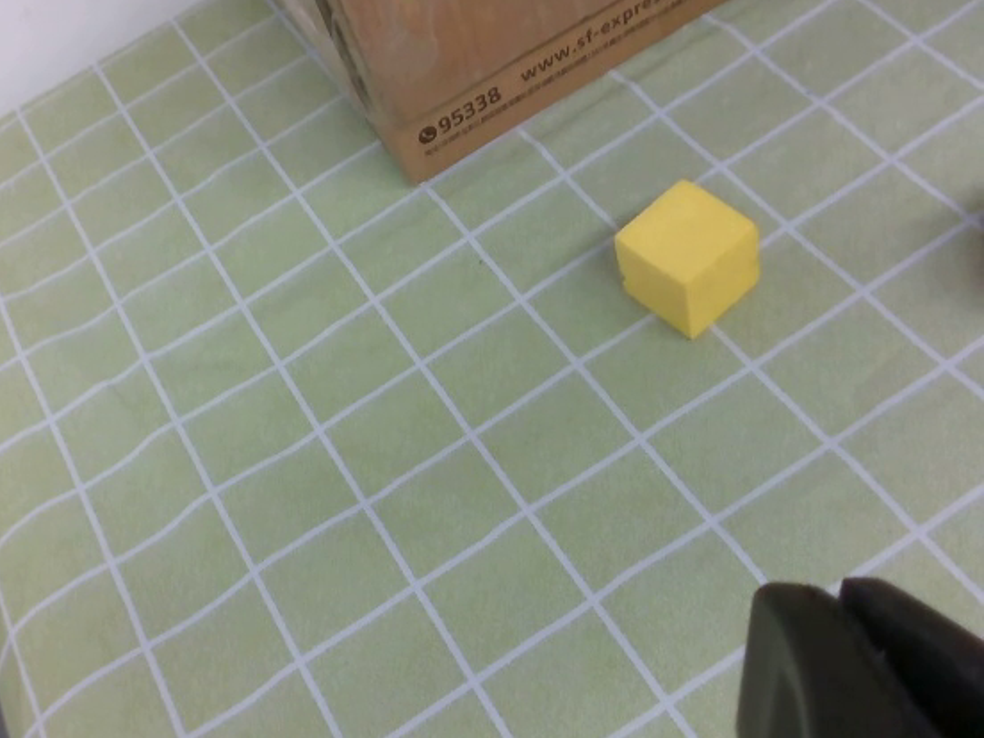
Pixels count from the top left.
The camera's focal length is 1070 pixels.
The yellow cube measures 48 millimetres across.
